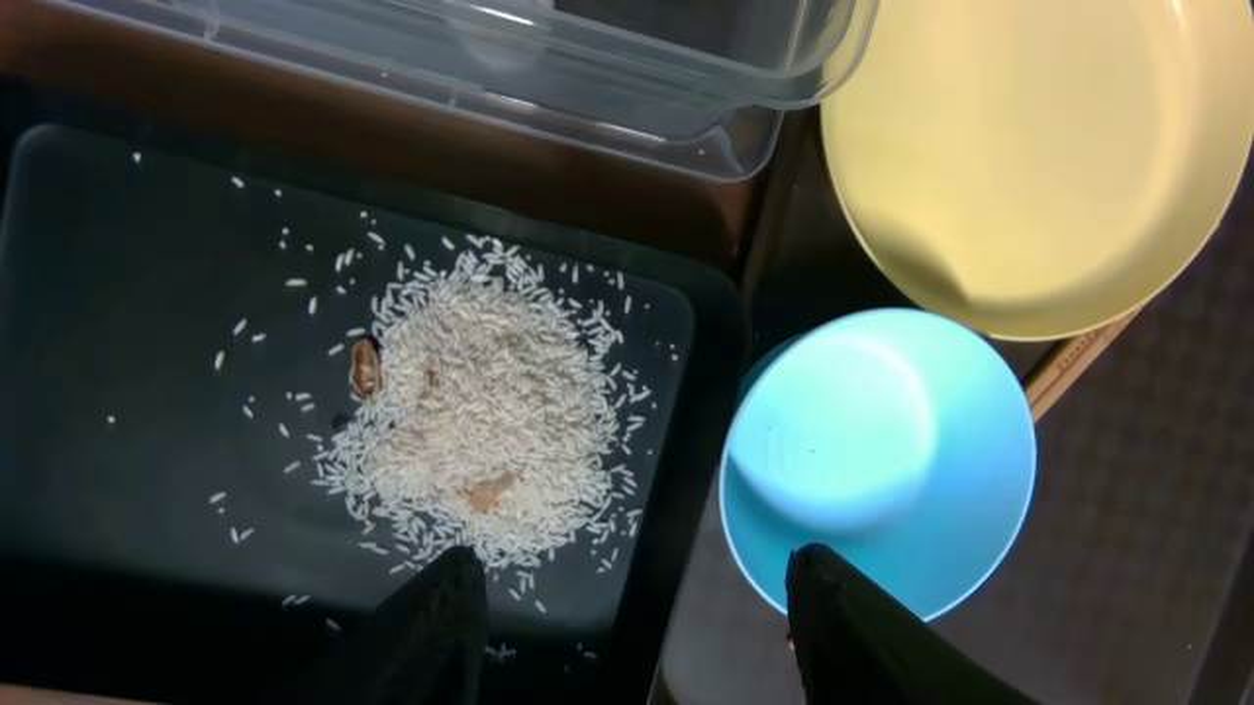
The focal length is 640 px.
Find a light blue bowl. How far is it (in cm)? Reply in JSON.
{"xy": [882, 447], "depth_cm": 27.1}
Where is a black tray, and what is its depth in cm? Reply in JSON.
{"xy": [142, 255], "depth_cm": 22.5}
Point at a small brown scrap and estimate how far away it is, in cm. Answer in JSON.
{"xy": [367, 373], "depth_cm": 24.0}
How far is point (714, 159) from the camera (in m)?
0.242
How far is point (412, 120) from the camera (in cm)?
23.3
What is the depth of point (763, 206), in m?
0.255
